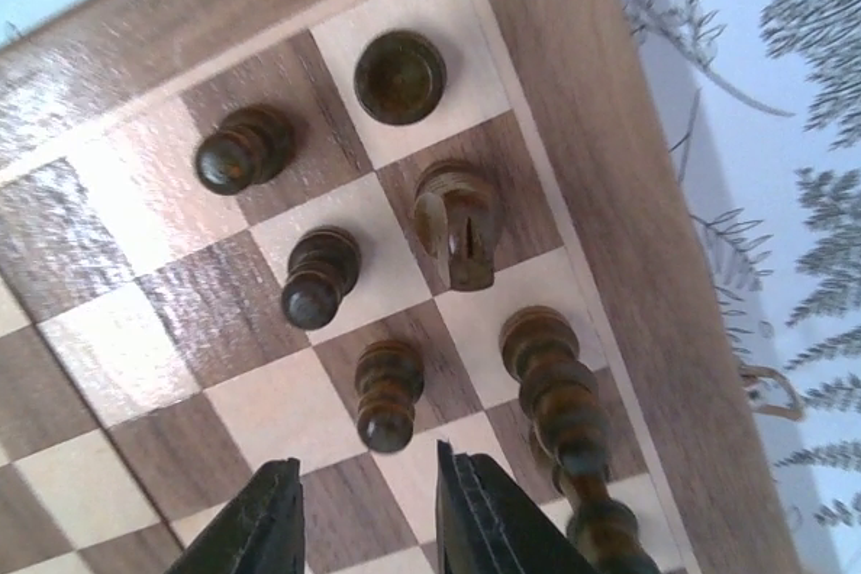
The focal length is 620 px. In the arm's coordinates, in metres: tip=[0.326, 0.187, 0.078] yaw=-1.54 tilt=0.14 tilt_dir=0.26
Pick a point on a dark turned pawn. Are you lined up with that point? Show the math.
Dark turned pawn: pixel (326, 258)
Spot straight below the gripper: (387, 408)
Gap right in the image ≈ -0.011 m
Gap up in the image ≈ 0.026 m
Image right, in the arm's axes = (cos(yaw), sin(yaw)) = (cos(-1.54), sin(-1.54)) = (0.031, -1.000)
Image up, in the arm's axes = (-sin(yaw), cos(yaw)) = (1.000, 0.031)
Move = gap right · image right + gap up · image up = -0.011 · (0.031, -1.000) + 0.026 · (1.000, 0.031) = (0.026, 0.012) m
New position = tip + move = (0.326, 0.187) + (0.026, 0.012) = (0.352, 0.199) m
Length of the move = √(0.026² + 0.012²) = 0.029 m
Lined up (within 0.02 m)? 0.029 ≥ 0.02, so no
